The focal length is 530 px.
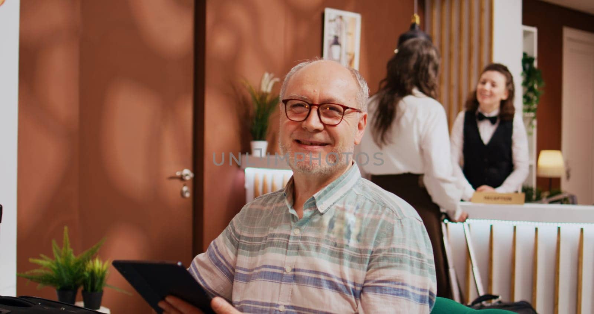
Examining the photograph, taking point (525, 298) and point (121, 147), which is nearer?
point (525, 298)

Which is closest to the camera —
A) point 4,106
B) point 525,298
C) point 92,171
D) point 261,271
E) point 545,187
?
point 261,271

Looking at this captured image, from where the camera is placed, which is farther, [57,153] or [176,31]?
[176,31]

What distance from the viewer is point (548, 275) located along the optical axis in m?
2.46

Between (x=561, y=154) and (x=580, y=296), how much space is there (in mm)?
4074

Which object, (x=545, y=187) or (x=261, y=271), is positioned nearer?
(x=261, y=271)

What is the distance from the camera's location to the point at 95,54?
315 centimetres

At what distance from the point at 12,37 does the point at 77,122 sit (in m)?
1.10

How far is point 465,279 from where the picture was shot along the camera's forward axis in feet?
8.61

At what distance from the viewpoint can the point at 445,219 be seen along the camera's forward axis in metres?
2.54

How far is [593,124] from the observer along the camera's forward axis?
7020 mm

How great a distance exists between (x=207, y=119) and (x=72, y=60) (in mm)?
921

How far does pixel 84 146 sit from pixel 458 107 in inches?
130

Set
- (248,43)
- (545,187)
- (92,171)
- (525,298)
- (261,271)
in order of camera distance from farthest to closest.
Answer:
(545,187) > (248,43) > (92,171) > (525,298) > (261,271)

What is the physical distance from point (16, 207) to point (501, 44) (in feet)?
13.2

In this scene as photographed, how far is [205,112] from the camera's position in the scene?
3.55m

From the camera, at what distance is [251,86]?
3.71m

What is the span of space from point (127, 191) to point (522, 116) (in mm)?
4055

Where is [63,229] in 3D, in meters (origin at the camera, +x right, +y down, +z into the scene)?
(-1.32, 0.41, 2.97)

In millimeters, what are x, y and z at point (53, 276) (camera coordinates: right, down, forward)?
(-1027, 504, 2223)

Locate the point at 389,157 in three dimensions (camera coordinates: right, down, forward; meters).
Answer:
(0.45, 0.00, 2.55)

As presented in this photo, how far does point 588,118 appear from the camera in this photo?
7.01m

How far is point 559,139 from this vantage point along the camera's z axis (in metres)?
6.64
